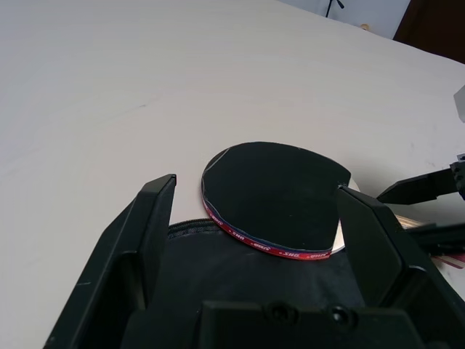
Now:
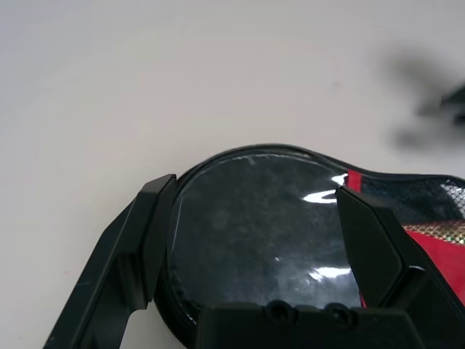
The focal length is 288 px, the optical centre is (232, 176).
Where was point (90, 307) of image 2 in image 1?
on the gripper
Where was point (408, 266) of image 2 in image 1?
on the gripper
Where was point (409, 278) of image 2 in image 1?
on the gripper
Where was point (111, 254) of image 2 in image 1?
on the gripper
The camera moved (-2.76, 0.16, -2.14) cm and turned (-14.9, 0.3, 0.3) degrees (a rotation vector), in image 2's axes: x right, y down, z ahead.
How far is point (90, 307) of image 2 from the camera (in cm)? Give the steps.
In image 1: it moves with the camera, so can't triangulate
Estimated depth ≈ 6.3 cm
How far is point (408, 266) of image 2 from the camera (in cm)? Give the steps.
In image 1: it moves with the camera, so can't triangulate
Estimated depth ≈ 7.7 cm
